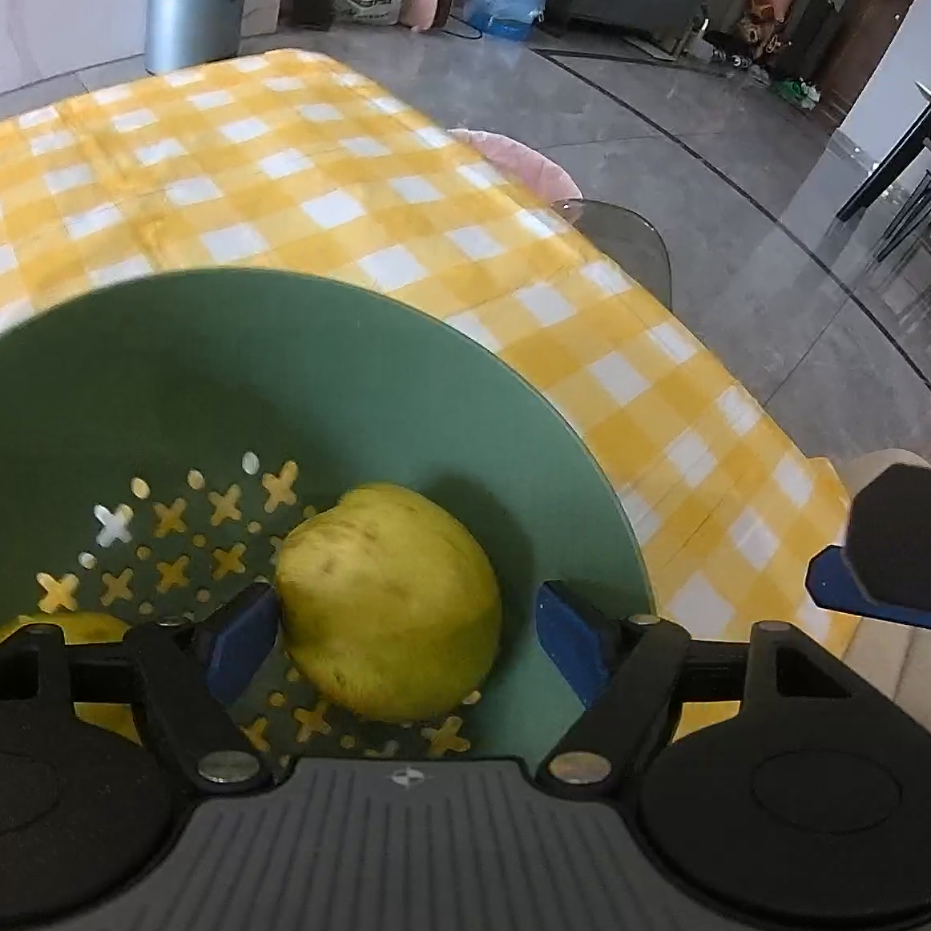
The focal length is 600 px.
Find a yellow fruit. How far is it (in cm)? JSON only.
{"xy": [388, 590], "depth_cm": 14.3}
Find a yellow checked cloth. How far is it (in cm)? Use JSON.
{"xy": [276, 159], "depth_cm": 33.7}
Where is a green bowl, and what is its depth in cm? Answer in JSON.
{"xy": [147, 391], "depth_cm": 17.4}
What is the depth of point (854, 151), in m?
2.778
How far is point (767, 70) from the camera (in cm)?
307.9
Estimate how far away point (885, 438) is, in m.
1.099
